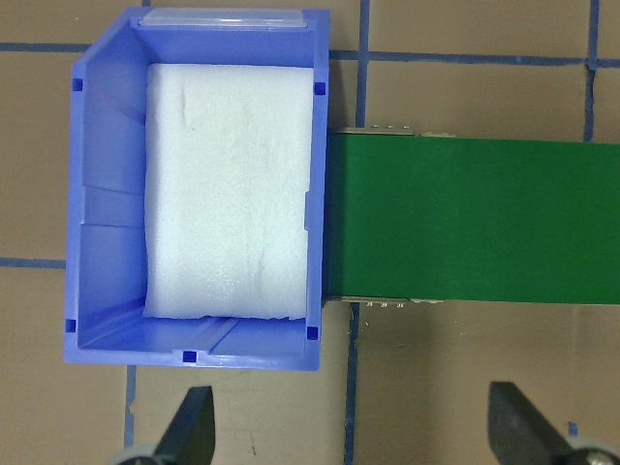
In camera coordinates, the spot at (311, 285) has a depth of 13.9 inches.
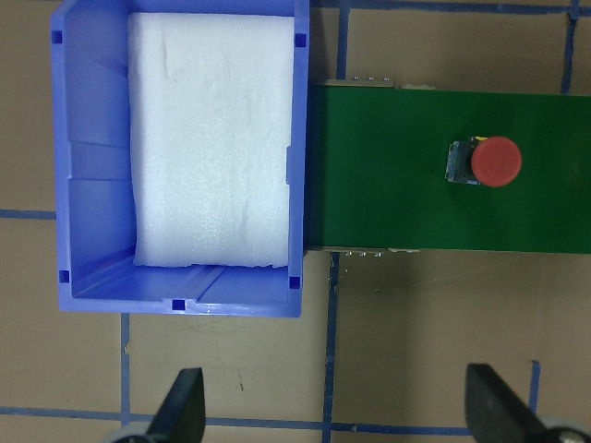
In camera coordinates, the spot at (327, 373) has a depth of 19.8 inches.
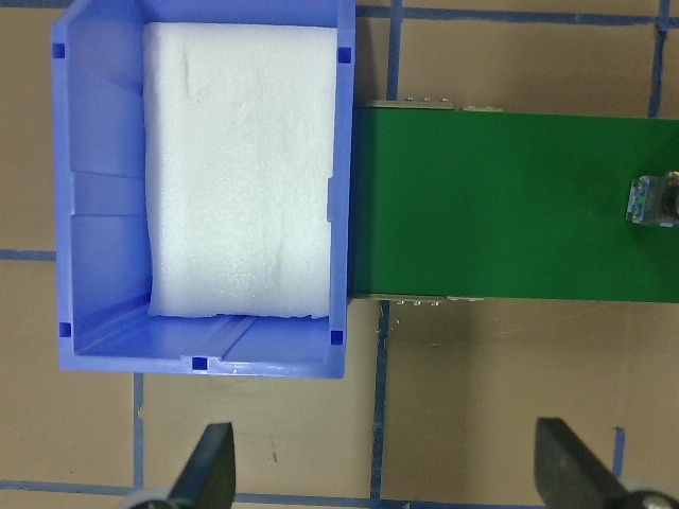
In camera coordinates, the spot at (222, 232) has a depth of 17.3 inches.
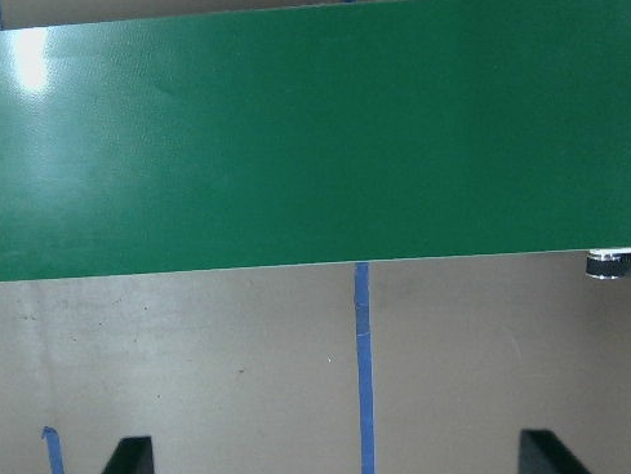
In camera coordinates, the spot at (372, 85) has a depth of 13.4 inches.
